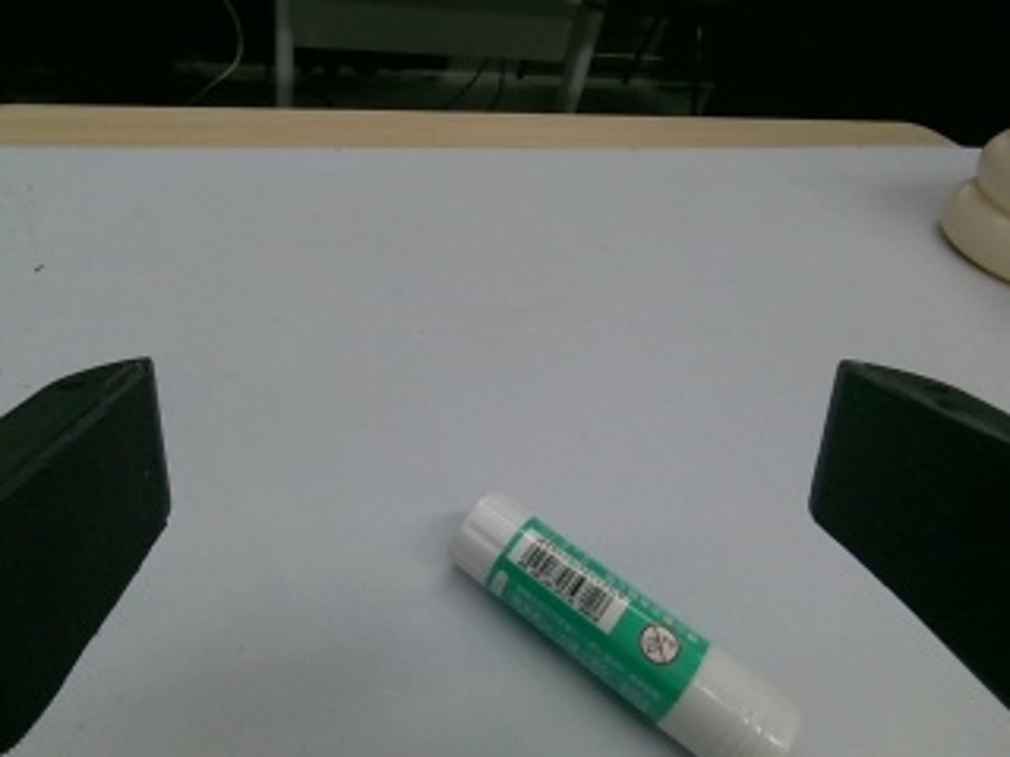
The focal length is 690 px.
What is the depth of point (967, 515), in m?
0.08
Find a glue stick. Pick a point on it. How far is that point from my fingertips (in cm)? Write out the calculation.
Where the fingertips would meet: pixel (506, 391), depth ≈ 11.2 cm
Glue stick: pixel (718, 708), depth ≈ 17.3 cm
Ahead = object depth − fingertip depth = 17.3 − 11.2 = 6.1 cm
Right of the fingertips ≈ 5.9 cm
Down from the fingertips ≈ 8.2 cm
Straight-line distance = √(ahead² + right² + down²) = √(6.1² + 5.9² + 8.2²) = 11.8 cm
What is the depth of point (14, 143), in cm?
38.1
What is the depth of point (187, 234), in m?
0.31
